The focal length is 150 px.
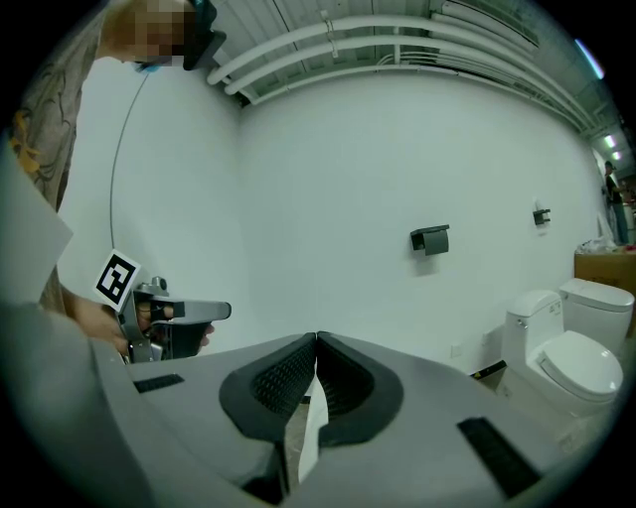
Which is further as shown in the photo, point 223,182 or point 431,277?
point 223,182

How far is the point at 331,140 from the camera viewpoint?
83.1 cm

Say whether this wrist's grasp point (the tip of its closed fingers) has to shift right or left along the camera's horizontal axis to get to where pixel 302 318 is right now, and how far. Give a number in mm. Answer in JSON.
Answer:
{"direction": "left", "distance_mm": 82}

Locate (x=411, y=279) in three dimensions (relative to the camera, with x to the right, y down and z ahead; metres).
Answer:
(0.497, 0.125, 0.707)

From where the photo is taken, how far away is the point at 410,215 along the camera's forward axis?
28.00 inches

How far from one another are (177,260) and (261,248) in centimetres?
49.5

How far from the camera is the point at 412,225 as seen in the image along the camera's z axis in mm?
709

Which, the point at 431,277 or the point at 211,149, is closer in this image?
the point at 431,277

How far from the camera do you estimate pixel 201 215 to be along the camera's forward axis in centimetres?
72.0

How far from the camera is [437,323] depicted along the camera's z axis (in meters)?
0.658

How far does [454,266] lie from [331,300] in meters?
0.712

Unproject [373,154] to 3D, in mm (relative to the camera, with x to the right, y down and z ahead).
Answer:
(332, -603, 763)

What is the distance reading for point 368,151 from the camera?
2.526ft

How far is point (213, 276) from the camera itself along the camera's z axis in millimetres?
741

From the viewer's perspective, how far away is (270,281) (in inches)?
36.43

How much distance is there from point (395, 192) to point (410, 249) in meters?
0.320

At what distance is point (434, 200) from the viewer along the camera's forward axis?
0.674 meters

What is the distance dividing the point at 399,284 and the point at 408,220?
34.1cm

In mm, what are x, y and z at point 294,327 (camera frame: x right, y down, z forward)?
(-141, 454, 878)

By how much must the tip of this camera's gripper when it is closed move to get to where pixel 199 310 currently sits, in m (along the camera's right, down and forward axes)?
(-0.141, 0.016, 0.048)

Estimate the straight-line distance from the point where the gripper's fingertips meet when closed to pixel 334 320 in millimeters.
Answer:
784

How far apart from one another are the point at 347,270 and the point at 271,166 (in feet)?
2.859

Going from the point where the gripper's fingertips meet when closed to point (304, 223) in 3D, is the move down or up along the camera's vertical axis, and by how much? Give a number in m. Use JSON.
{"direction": "up", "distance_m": 0.240}

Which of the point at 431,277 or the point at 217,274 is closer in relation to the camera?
the point at 431,277

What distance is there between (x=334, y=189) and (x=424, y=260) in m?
0.636
